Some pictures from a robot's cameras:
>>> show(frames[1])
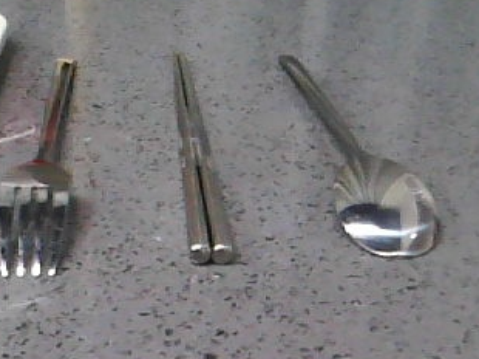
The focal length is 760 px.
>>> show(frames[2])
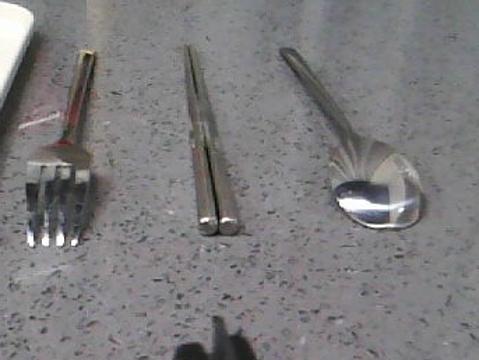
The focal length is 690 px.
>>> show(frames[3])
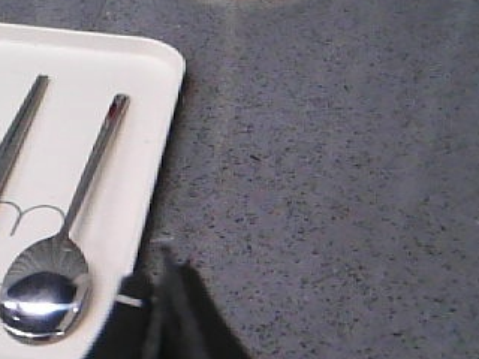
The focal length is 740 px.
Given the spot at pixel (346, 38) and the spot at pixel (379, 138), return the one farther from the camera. spot at pixel (346, 38)
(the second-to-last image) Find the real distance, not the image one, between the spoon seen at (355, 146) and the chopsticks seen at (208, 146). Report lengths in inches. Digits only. 2.4
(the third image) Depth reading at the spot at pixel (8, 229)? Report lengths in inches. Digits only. 13.5
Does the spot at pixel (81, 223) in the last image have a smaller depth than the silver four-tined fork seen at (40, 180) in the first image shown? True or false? false
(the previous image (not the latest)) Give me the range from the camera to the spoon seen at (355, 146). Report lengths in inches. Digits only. 11.6
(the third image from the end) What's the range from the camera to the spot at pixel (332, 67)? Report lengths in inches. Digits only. 16.1
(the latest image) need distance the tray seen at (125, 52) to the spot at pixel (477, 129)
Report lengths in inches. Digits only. 8.6
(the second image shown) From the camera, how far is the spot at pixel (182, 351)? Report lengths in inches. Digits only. 4.2
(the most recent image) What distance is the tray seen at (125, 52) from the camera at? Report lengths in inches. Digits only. 18.6
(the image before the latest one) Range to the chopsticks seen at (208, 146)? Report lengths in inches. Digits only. 11.7
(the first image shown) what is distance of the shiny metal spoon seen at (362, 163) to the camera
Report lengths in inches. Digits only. 11.6
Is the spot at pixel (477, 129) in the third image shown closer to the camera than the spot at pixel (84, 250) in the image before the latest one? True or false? false
